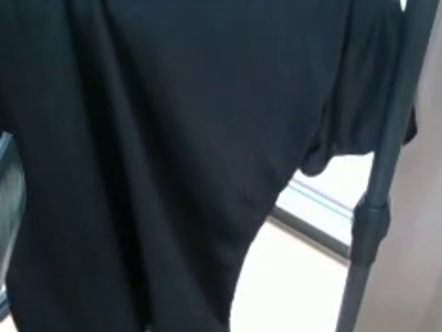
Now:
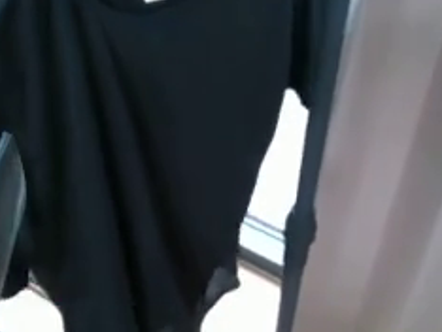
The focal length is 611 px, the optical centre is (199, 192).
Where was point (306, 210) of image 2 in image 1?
[380, 201]
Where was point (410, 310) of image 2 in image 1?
out of view
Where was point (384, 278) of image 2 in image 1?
out of view
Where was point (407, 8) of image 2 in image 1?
out of view
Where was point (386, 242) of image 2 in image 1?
out of view
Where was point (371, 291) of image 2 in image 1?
out of view
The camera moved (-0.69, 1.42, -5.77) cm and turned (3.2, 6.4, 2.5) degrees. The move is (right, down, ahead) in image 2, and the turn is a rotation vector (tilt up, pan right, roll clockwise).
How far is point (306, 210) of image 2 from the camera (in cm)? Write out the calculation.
Match in image 1: (380, 201)
Lens distortion: small
Without the rotation = (380, 201) rotated by (-3.2, -6.4, -2.5) degrees = (309, 228)
Shift in y = 228 - 210 = 18 px
Pixels from centre = 228 - 192 = 36 px
Depth = (focal length * move down - pixels from centre * move ahead) / shift = (611 * 1.42 - 36 * (-5.77)) / 18 = (867.62 - (-207.72)) / 18 = 1075.34 / 18 = 59.7 cm
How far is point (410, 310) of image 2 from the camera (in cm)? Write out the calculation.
Match in image 1: out of view, so can't triangulate
Depth by eye ≈ 102.7 cm
